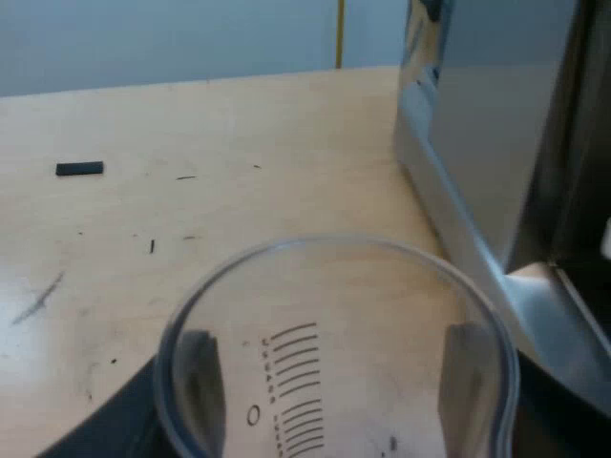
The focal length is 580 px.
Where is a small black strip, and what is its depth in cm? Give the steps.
Pixel: (80, 169)
Endpoints: (55, 170), (104, 167)
Apparent size = √((104 - 55)² + (170 - 167)²) = 49 px
True size ≈ 3.2 cm
Depth = focal length · true size / apparent size = 580 · 3.2 / 49 = 37.9 cm
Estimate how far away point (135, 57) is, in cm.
91.6
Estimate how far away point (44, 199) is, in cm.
38.1
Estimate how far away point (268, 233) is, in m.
0.35
